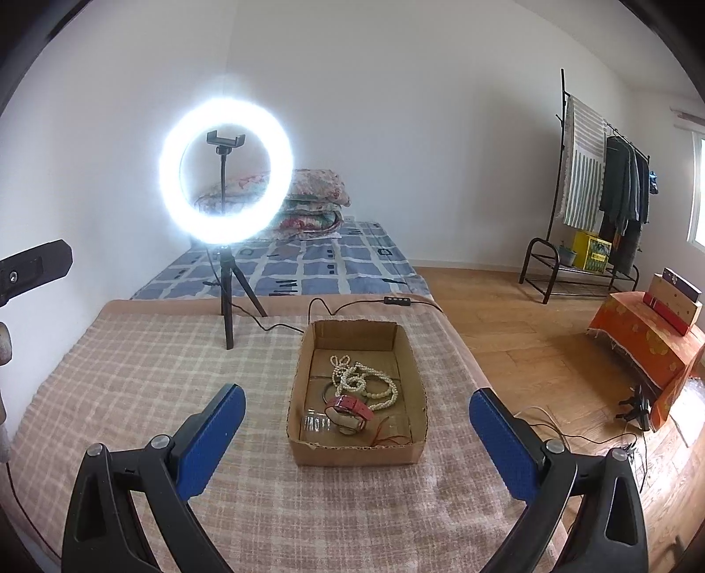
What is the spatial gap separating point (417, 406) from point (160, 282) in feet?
3.086

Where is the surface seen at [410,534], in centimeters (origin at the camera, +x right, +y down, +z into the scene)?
(6.3, 25.7, 22.2)

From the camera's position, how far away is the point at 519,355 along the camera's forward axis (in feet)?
3.390

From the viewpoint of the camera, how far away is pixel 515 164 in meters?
1.537

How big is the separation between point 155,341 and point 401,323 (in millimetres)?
573

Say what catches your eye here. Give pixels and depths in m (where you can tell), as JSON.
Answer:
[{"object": "shallow cardboard box", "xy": [357, 454], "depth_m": 0.277}, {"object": "red-strapped watch", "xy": [350, 407], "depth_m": 0.321}, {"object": "white pearl necklace", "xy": [361, 381]}, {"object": "thin red cord", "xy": [388, 436]}, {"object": "dark ring-shaped bangle", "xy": [326, 388]}]

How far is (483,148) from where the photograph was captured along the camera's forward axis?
1.488 meters

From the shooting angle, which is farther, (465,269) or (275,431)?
(465,269)

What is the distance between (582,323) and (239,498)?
1913 millimetres

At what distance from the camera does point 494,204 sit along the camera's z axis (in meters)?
1.698

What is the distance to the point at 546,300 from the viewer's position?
58.52 inches

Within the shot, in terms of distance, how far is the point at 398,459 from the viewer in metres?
0.292

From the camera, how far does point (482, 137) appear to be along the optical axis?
4.747 ft

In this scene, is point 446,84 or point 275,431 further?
point 446,84

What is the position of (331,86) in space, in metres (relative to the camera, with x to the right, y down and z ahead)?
(-0.141, -1.340, 1.250)

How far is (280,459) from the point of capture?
310 millimetres

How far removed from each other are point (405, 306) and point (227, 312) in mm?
427

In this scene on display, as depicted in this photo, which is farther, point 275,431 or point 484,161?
point 484,161
